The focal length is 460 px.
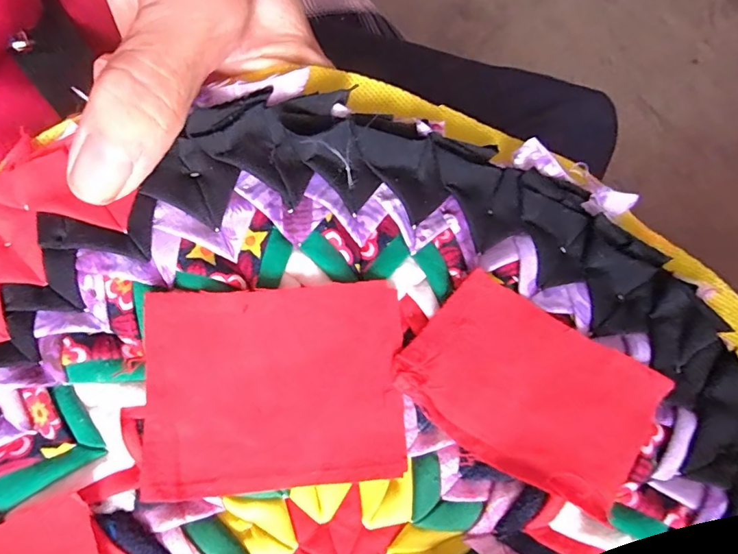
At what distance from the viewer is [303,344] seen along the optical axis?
128mm

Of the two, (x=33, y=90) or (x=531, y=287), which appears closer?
(x=531, y=287)

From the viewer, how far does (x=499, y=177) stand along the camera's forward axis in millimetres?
156

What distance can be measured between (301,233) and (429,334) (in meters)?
0.05

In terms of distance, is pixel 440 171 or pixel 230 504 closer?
pixel 230 504

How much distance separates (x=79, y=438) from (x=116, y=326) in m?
0.03

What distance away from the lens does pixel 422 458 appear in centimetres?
13.4

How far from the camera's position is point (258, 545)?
12.2 centimetres

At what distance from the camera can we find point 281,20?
0.14m

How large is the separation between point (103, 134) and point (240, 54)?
4.9 centimetres

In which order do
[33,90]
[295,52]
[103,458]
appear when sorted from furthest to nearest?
[33,90] → [295,52] → [103,458]

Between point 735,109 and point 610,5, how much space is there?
0.42 m

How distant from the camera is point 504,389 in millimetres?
139

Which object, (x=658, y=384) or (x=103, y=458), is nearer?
(x=103, y=458)

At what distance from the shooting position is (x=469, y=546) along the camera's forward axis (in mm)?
130

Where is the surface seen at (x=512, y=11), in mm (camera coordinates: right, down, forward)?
(411, -775, 1383)

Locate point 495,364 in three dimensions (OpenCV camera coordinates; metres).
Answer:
(0.037, 0.026, 0.140)

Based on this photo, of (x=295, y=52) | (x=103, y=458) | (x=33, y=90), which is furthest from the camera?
(x=33, y=90)

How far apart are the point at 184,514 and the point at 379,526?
54mm

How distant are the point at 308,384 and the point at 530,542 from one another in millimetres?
75

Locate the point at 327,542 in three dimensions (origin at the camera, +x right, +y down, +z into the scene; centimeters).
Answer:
(-1.2, 7.4, 12.7)

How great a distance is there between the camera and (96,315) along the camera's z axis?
0.12 metres

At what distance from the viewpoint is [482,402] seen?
13.7 centimetres
